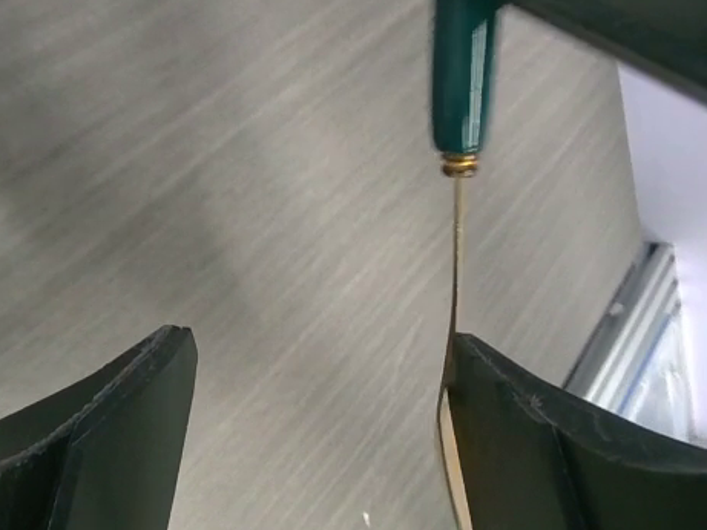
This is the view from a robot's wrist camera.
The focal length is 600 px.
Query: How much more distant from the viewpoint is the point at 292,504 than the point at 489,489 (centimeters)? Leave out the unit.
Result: 14.3
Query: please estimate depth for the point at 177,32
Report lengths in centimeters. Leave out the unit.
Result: 19.0
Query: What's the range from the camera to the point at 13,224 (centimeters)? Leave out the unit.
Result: 16.1
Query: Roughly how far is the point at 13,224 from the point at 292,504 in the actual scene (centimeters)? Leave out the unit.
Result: 16.0
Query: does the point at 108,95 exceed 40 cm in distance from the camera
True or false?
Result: false
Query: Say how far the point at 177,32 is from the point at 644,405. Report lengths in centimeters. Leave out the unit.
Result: 54.0
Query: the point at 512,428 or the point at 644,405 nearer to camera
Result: point at 512,428
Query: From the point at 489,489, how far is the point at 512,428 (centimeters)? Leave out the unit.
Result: 2.0
